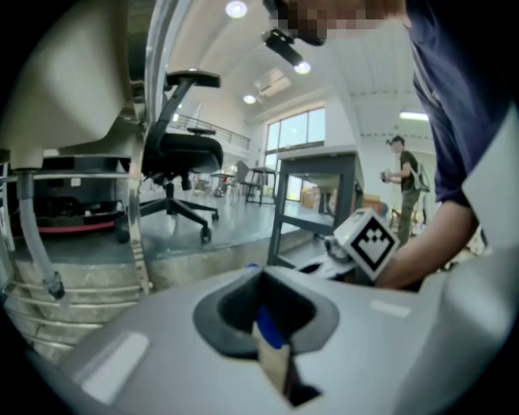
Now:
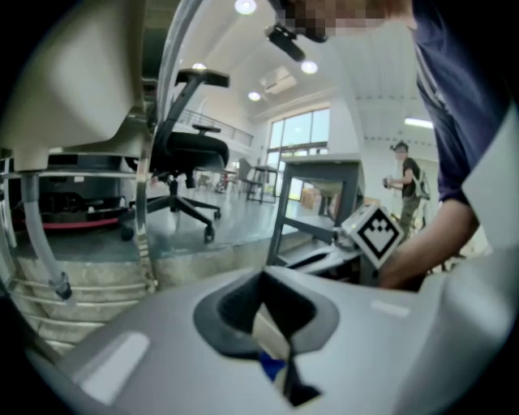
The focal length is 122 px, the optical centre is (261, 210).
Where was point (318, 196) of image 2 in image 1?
[317, 195]
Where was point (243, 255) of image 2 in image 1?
[242, 256]
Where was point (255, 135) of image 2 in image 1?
[251, 138]
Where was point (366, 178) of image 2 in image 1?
[364, 174]
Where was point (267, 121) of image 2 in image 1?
[263, 123]
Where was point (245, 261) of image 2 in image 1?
[244, 261]
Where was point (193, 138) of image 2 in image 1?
[186, 138]
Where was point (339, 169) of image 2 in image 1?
[335, 162]
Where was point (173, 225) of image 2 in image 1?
[171, 228]
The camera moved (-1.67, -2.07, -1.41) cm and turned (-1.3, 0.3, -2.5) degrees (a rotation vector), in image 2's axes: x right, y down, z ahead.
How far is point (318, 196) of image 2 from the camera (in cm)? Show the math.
In image 1: (317, 195)
Lens distortion: small
With the camera's turn undone = (317, 195) rotated by (1.3, -0.3, 2.5) degrees = (317, 195)
Parallax in x = 317 − 318 = -1 px, too small to triangulate
Estimated depth ≈ 350.4 cm
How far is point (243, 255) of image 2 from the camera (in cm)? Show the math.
In image 1: (242, 256)
Lens distortion: small
With the camera's turn undone = (242, 256) rotated by (1.3, -0.3, 2.5) degrees = (240, 252)
Parallax in x = 240 − 243 = -3 px, too small to triangulate
Estimated depth ≈ 60.1 cm
